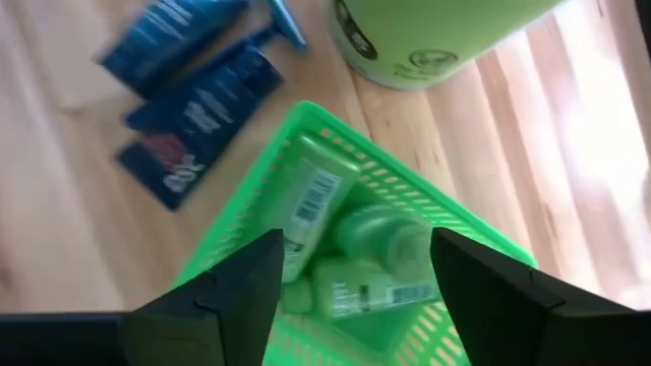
1. How far left/right must the TCP travel to sit in line with the green mini bottle seen at <315, 179>? Report lengths in mm. Roughly is fine. Don't use digits.
Left: nineteen millimetres
2. Horizontal and vertical move so the jaws point at the green tray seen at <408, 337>? Report lengths in mm. Roughly is fine. Don't use digits.
Right: thirty-six millimetres / down: one hundred three millimetres
3. How much should the hand move up or down, in its own frame, to line up with the navy packet seen at <201, 111>? Report lengths in mm. Roughly is fine. Don't use digits.
Up: twenty-nine millimetres
4. Robot, how far forward along the gripper's axis is the green mini bottle seen at <315, 179> from your fingertips? Report lengths in mm. Roughly is fine. Don't use digits.
Fifty-three millimetres
5. Does the navy packet seen at <201, 111> lie on the left-hand or right-hand side of the gripper?
Left
